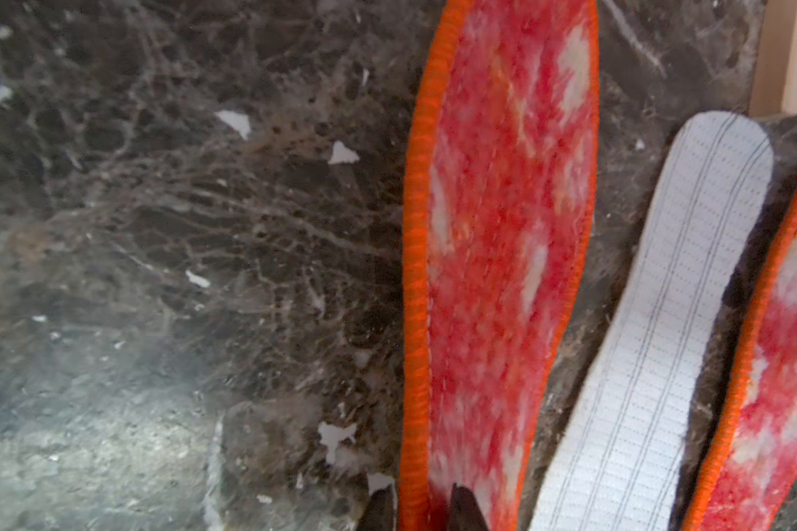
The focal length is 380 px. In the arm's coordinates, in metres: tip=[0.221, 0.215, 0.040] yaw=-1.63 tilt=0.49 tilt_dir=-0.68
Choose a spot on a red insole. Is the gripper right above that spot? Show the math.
Red insole: pixel (509, 205)
Going straight down, the gripper lands at: (419, 505)
Error right in the picture ≈ 0.033 m
Error up in the picture ≈ 0.073 m
Picture right, in the arm's axes = (cos(yaw), sin(yaw)) = (cos(-1.63), sin(-1.63)) = (-0.059, -0.998)
Picture up, in the arm's axes = (-sin(yaw), cos(yaw)) = (0.998, -0.059)
Move = error right · picture right + error up · picture up = 0.033 · (-0.059, -0.998) + 0.073 · (0.998, -0.059) = (0.071, -0.037) m
New position = tip + move = (0.221, 0.215) + (0.071, -0.037) = (0.292, 0.178) m
Length of the move = √(0.071² + (-0.037)²) = 0.080 m
Lined up (within 0.02 m)? 0.080 ≥ 0.02, so no
